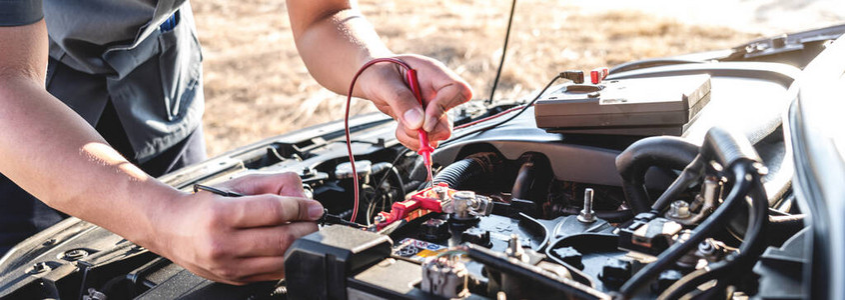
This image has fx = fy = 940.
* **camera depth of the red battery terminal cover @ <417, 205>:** 32.5 in
